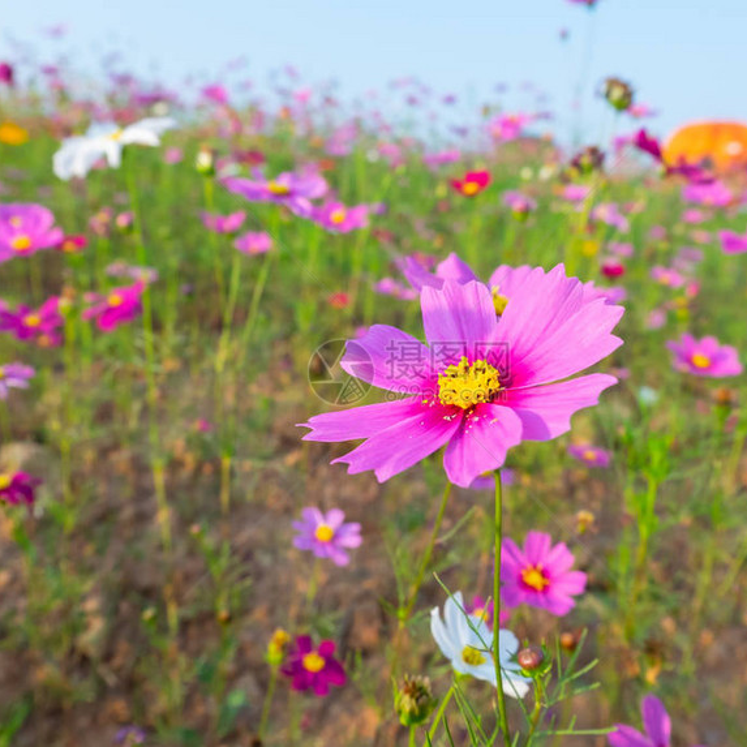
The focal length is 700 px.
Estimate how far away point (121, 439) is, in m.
0.512
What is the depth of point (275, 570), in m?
0.428
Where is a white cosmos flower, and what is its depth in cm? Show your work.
Pixel: (106, 145)
Edges: (52, 164), (175, 120)
Span in pixels = √((175 - 52)² + (164 - 120)²) = 131 px
True span ≈ 7.2 cm
Depth = focal length × true span / span in pixels = 700 × 7.2 / 131 = 38.5 cm
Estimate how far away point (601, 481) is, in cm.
52.2
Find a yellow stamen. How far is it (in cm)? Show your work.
Pixel: (468, 383)
Edges: (439, 390), (498, 377)
Span in pixels = √((498 - 439)² + (390 - 377)²) = 60 px
True span ≈ 1.6 cm
Depth = focal length × true span / span in pixels = 700 × 1.6 / 60 = 18.7 cm
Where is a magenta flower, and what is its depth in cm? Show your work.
Pixel: (476, 374)
Edges: (307, 439), (622, 309)
Span in pixels = √((622 - 307)² + (439 - 309)²) = 341 px
True span ≈ 8.9 cm
Depth = focal length × true span / span in pixels = 700 × 8.9 / 341 = 18.3 cm
